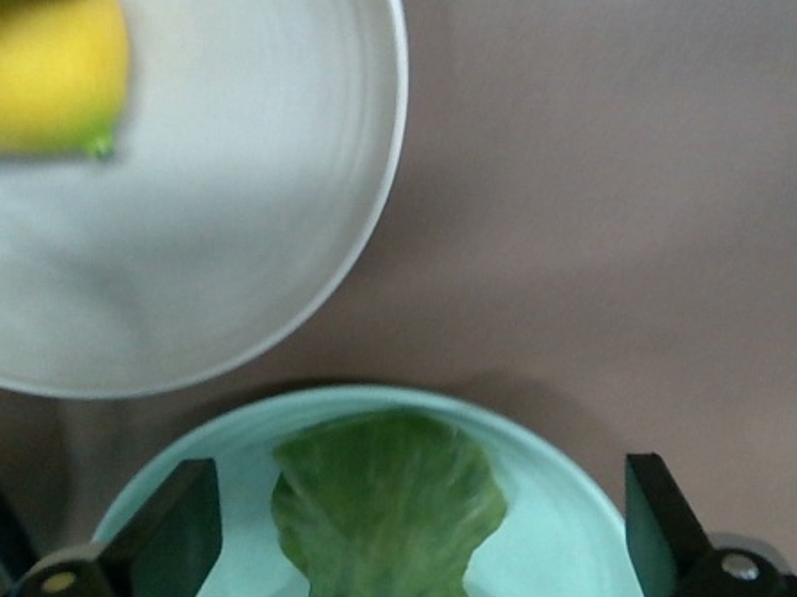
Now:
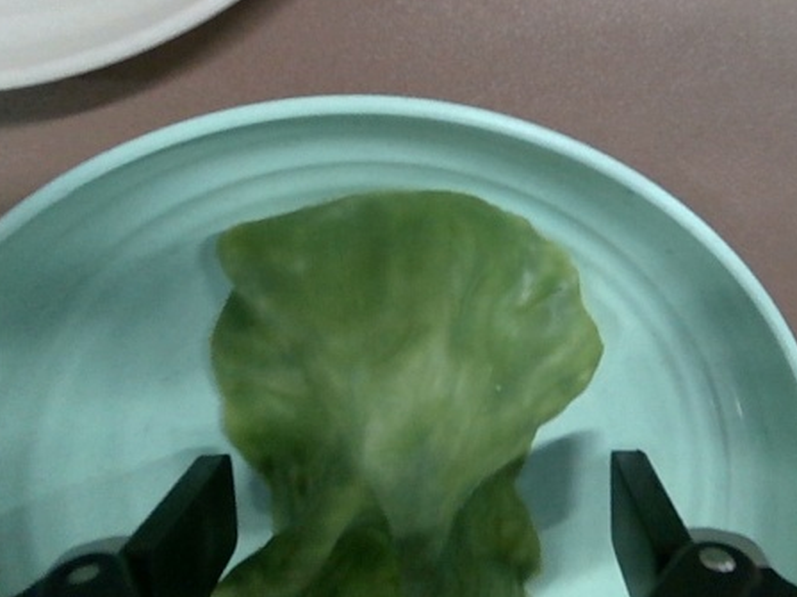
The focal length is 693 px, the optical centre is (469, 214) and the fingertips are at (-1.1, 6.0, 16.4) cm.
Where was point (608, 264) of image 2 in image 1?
[510, 451]
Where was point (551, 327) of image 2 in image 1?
[471, 495]
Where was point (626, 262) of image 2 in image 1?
[516, 457]
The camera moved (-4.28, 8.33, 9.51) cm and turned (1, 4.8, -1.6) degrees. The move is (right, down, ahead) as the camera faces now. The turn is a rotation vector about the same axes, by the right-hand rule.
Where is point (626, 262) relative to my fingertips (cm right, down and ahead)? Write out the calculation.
In image 1: (516, 457)
Lens distortion: small
Corrected for the turn = (516, 457) rotated by (-1, -4.8, 1.6) degrees = (451, 471)
Disparity in y = 471 - 262 = 209 px
Pixels from centre = 471 - 214 = 257 px
Depth = (focal length × move down - pixels from centre × move ahead) / disparity = (693 × 8.33 - 257 × 9.51) / 209 = (5772.69 - 2444.07) / 209 = 3328.62 / 209 = 15.9 cm
Right of the camera = (x - centre x) × depth / focal length = (626 - 469) × 15.9 / 693 = 3.6 cm
Down from the camera = (y - centre y) × depth / focal length = (262 - 214) × 15.9 / 693 = 1.1 cm
From the fingertips = (right, down, depth) - fingertips = (3.6, 1.1, 15.9) - (-1.1, 6.0, 16.4) = (4.7, -4.9, -0.5) cm
If I closed now, would that point be between the fingertips? no
